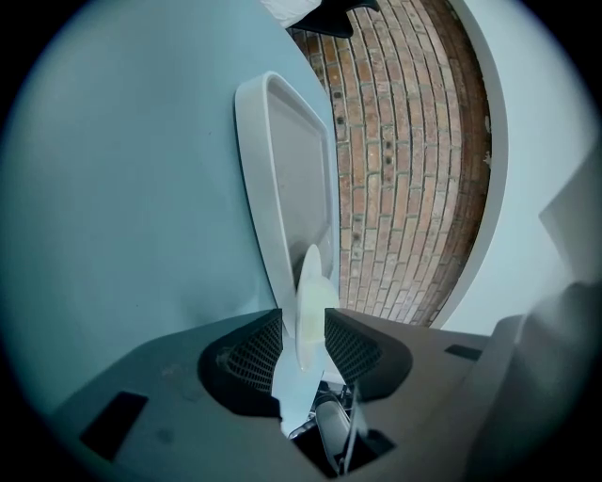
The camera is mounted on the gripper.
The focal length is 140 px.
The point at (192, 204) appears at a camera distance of 6.2 cm.
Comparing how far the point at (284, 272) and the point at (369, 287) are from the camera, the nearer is the point at (284, 272).
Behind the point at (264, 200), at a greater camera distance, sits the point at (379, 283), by 61.8 cm.
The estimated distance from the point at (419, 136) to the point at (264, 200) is 64.8 cm.
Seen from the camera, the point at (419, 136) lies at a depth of 37.6 cm.
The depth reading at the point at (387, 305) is 76.4 cm.
